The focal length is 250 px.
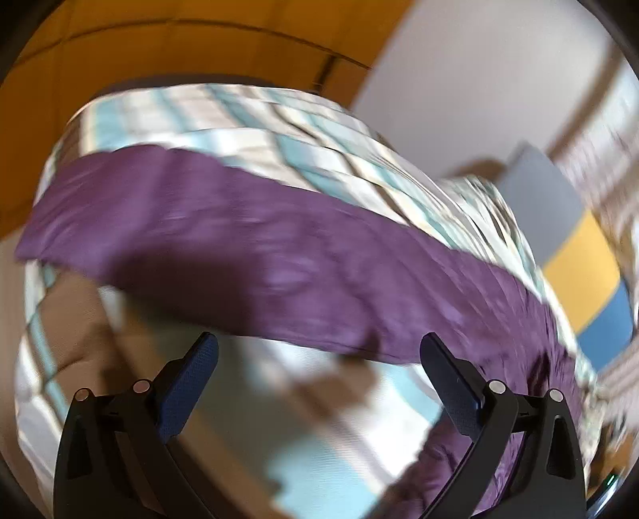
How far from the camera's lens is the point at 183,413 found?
2.68 inches

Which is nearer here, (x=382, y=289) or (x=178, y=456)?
(x=178, y=456)

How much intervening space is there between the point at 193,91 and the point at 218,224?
357 mm

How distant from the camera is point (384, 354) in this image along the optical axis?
0.501 feet

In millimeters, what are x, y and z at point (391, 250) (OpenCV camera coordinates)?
(62, -15, 208)

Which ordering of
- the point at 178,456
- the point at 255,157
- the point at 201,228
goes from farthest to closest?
the point at 255,157, the point at 201,228, the point at 178,456

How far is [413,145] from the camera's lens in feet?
4.017

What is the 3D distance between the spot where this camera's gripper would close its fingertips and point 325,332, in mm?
15

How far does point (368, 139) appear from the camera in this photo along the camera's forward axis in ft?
1.407

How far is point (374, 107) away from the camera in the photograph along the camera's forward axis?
128.3 cm

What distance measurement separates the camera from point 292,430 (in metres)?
0.113

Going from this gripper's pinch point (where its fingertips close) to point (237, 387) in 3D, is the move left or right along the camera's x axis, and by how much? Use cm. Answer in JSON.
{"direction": "left", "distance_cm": 4.4}

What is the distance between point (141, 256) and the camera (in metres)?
0.119

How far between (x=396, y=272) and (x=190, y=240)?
0.153m

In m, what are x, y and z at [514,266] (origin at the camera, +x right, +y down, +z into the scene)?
(0.467, -0.003, 0.460)

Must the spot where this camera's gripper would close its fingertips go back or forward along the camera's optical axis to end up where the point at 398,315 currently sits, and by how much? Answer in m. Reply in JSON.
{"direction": "forward", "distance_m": 0.037}

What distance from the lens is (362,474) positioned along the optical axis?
0.350 ft

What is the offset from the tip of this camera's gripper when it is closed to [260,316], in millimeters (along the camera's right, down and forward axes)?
(-34, -7, 5)

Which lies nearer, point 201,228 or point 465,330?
point 201,228

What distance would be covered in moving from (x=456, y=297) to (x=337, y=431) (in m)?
0.159

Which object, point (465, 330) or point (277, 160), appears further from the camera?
point (277, 160)

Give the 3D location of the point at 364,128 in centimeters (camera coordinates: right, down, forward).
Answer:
(9.7, -30.3, 47.2)

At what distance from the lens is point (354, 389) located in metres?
0.142

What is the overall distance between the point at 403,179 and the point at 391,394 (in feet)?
1.072

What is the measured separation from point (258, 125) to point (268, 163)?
105 millimetres

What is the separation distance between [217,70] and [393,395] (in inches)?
43.11

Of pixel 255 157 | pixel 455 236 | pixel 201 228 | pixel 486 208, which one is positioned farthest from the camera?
pixel 486 208
